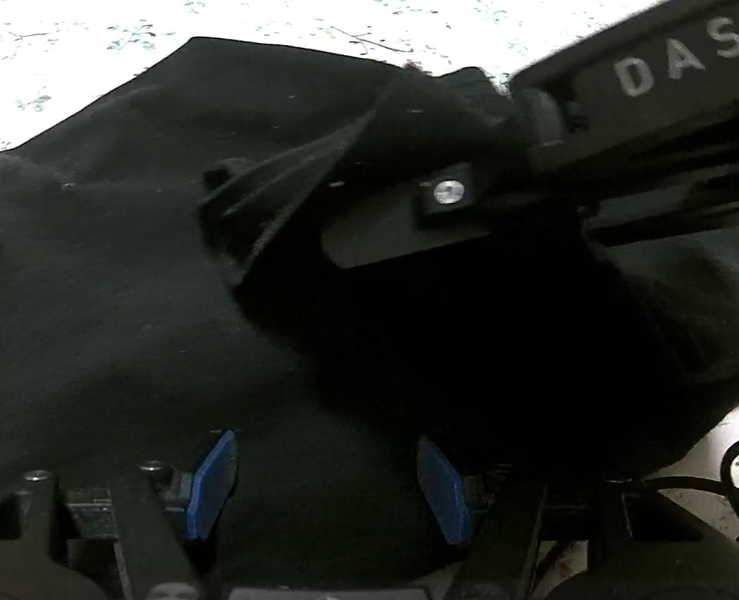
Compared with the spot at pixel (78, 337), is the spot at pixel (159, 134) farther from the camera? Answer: yes
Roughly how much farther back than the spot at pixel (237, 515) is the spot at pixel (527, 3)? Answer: 0.235 m
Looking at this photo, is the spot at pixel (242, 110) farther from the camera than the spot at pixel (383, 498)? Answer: yes
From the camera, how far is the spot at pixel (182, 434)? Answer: 0.145 m
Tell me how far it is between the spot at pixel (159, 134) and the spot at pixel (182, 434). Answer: 0.141 m
